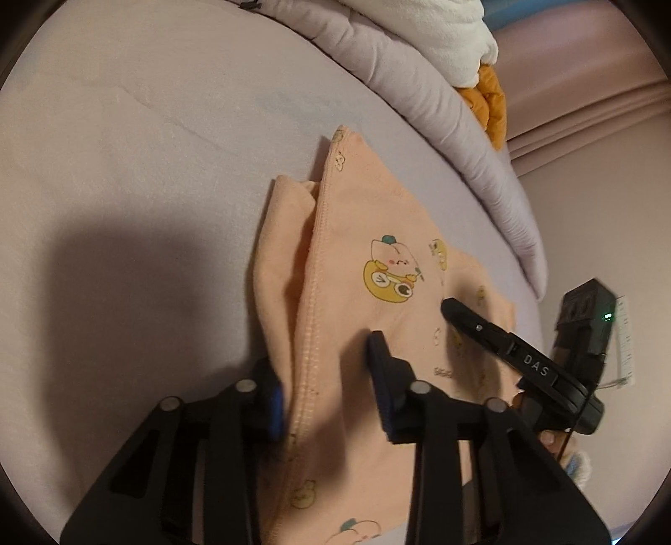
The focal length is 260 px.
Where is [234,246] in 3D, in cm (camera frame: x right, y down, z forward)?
(-4.3, -1.2, 10.3)

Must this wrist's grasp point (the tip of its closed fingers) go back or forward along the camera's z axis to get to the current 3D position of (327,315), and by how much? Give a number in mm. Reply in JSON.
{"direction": "back", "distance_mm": 21}

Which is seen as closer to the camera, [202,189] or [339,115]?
[202,189]

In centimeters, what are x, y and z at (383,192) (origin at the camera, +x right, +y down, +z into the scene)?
(3.5, -6.1, 18.1)

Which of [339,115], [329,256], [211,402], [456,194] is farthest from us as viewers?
[456,194]

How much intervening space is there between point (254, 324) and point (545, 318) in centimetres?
128.1

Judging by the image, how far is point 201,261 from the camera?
0.091m

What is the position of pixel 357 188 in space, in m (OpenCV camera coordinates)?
(0.014, -0.056, 0.158)

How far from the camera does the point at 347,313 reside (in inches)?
4.69

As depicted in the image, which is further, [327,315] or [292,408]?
[327,315]

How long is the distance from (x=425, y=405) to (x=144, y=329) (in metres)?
0.097

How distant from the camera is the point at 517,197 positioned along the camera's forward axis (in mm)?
378

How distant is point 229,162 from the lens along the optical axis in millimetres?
110

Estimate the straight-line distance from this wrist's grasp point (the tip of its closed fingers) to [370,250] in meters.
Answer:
0.054

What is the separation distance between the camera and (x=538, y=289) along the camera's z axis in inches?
24.27

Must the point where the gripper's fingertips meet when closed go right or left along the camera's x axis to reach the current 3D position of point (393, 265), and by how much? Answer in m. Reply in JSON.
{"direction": "right", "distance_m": 0.035}

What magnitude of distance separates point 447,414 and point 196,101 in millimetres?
181

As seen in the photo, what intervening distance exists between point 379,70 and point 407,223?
19.4cm

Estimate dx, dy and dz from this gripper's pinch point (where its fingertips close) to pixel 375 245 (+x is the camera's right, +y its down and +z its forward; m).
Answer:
(0.023, -0.053, 0.018)

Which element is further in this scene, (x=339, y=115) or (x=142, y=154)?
(x=339, y=115)

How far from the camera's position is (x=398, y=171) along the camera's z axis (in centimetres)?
21.9

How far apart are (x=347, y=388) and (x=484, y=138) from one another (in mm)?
397

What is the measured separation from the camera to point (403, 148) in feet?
0.796

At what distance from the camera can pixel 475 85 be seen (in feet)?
1.088

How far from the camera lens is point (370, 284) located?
0.136m

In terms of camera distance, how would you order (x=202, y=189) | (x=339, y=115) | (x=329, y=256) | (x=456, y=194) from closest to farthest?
1. (x=202, y=189)
2. (x=329, y=256)
3. (x=339, y=115)
4. (x=456, y=194)

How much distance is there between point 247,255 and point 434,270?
0.471 ft
